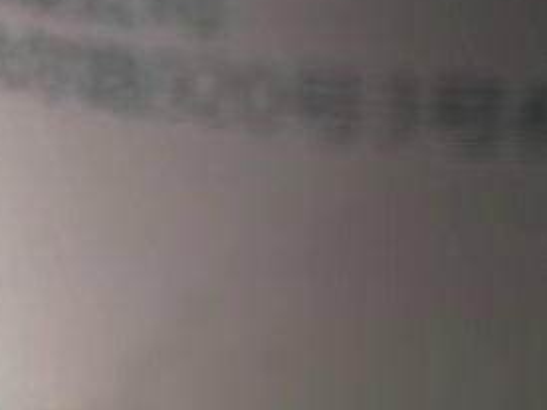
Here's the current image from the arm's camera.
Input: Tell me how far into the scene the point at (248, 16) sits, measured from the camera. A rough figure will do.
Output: The point at (248, 16) sits 2in from the camera.
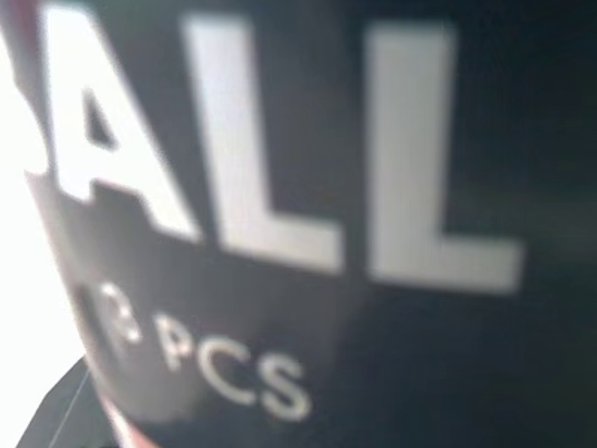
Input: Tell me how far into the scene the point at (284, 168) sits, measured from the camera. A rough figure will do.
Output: The point at (284, 168) sits 2in from the camera.
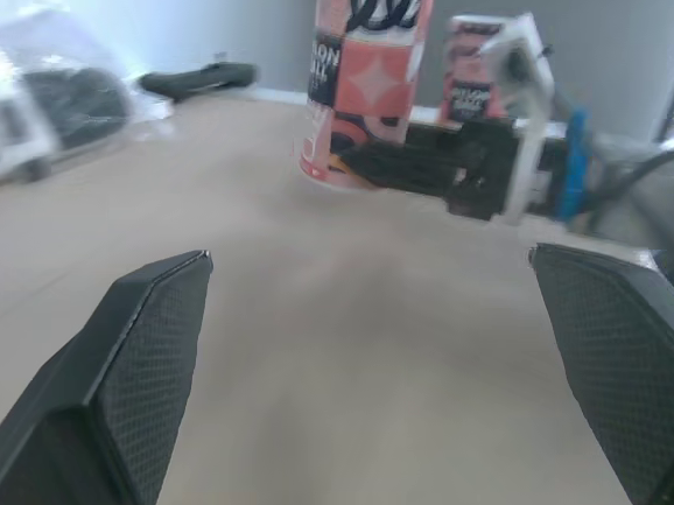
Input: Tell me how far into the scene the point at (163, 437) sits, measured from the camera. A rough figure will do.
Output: The point at (163, 437) sits 3in from the camera.
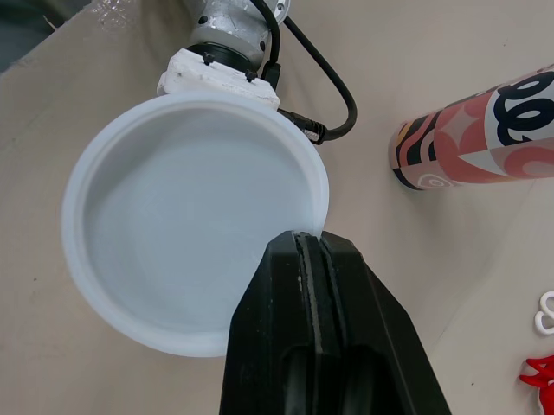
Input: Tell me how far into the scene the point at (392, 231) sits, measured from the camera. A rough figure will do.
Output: The point at (392, 231) sits 11in from the camera.
